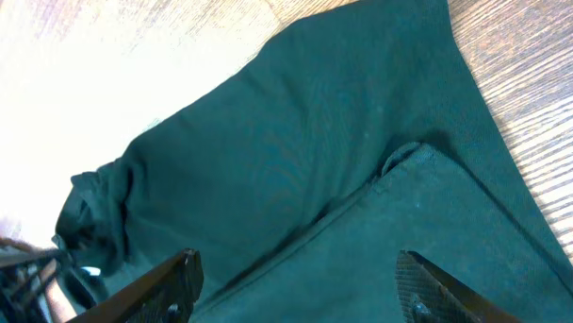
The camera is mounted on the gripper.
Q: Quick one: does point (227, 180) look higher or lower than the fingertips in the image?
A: Point (227, 180) is higher in the image.
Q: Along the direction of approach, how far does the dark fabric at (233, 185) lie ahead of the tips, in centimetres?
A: Roughly 18.2 cm ahead of the tips.
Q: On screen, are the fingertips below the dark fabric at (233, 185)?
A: Yes.
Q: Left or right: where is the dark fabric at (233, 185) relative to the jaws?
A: Left, judging by the image.
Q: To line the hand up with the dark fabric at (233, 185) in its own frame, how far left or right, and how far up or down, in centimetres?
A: It's 6.4 cm left and 8.0 cm down.
